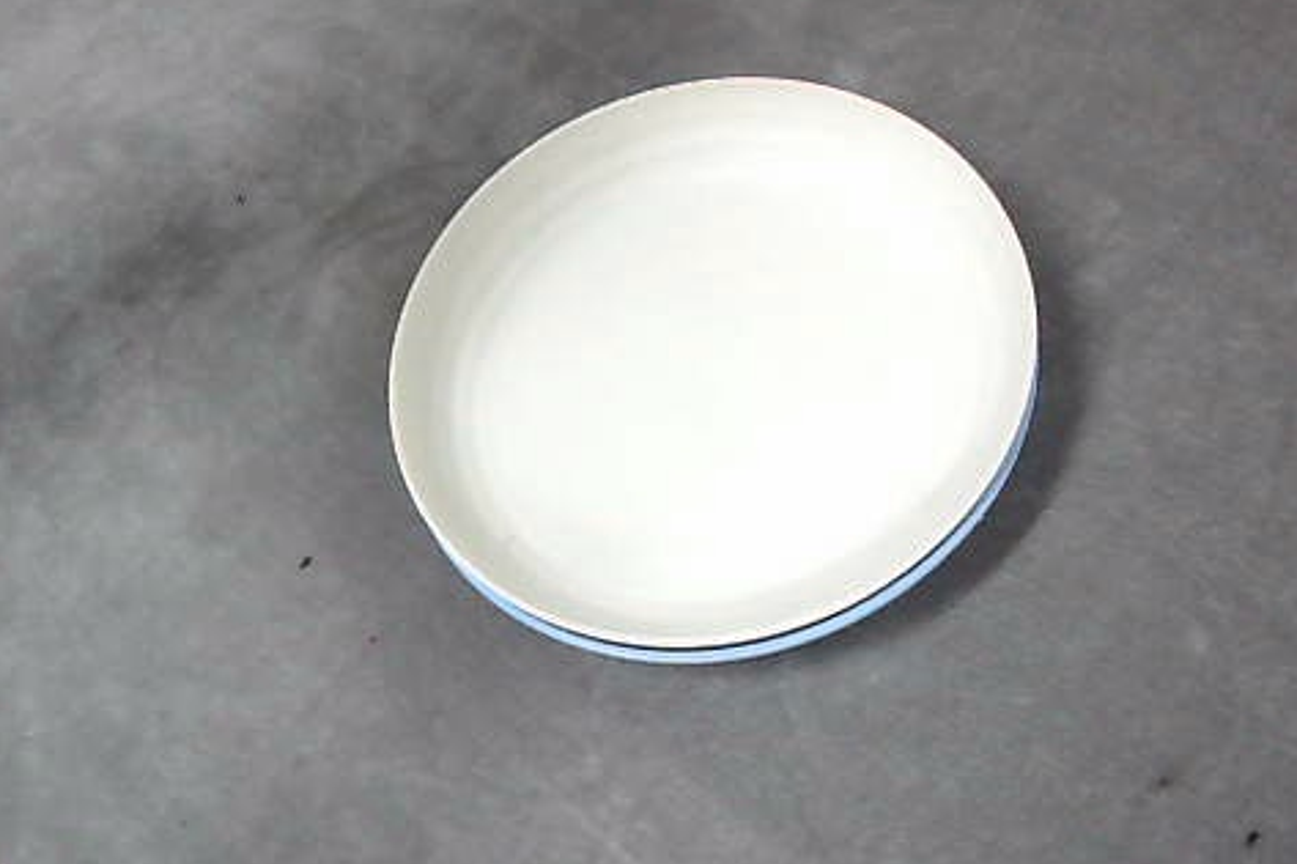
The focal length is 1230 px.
the white plate at pixel <719, 357> vs the blue plate at pixel <906, 582>, which is further away
The white plate
width check, the white plate at pixel <719, 357> vs 10 cm: is it wider
Write 1 for yes and 0 for no.
1
Between the blue plate at pixel <906, 582> and the white plate at pixel <719, 357>, what's the distance?
~10.8 cm
